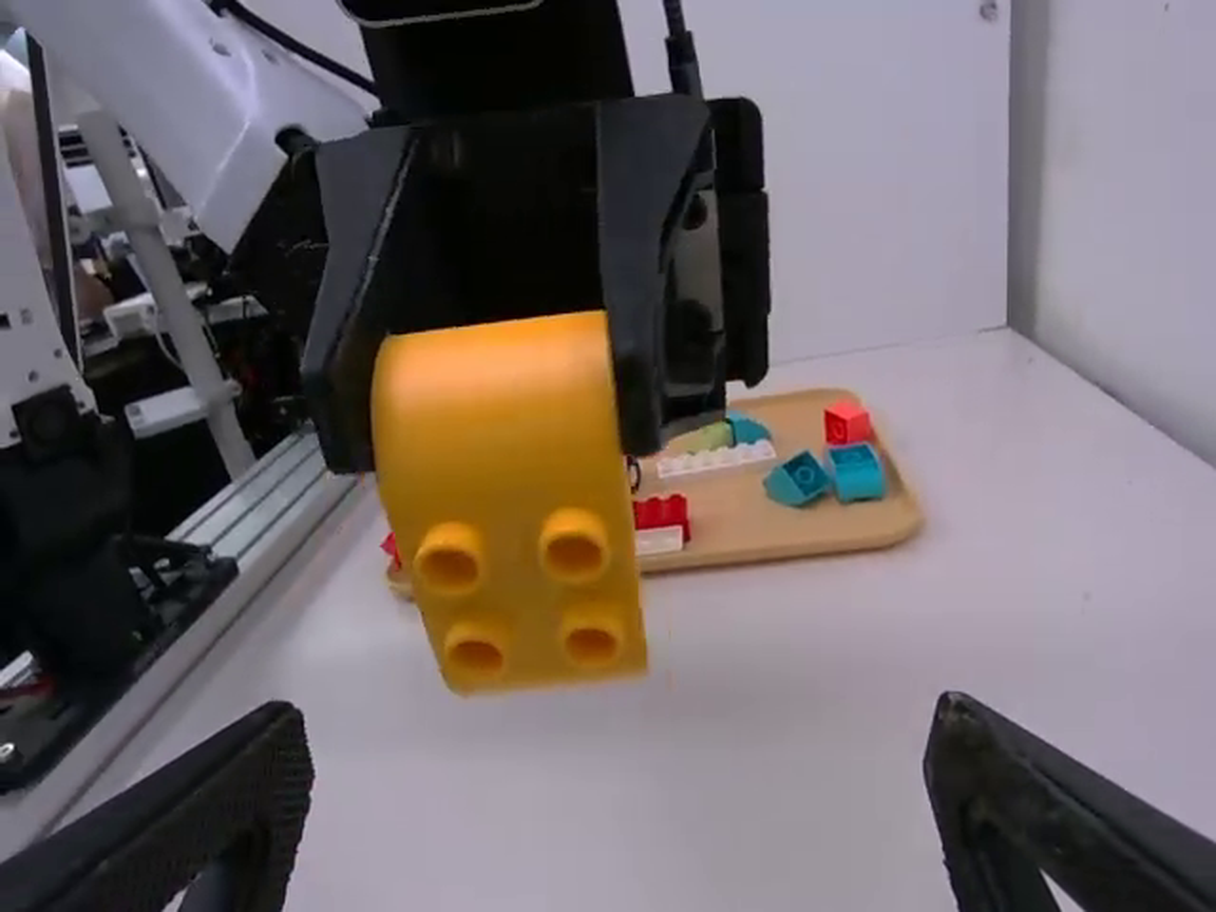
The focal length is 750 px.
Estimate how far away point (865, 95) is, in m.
0.703
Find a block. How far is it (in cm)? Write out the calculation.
Position in the image: (800, 479)
Endpoints: (773, 499), (822, 466)
Span in pixels = √((822 - 773)² + (499 - 466)²) = 59 px
Actual span ≈ 4.3 cm
Depth = focal length × actual span / span in pixels = 750 × 4.3 / 59 = 54.7 cm
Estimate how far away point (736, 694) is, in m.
0.384
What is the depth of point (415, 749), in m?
0.394
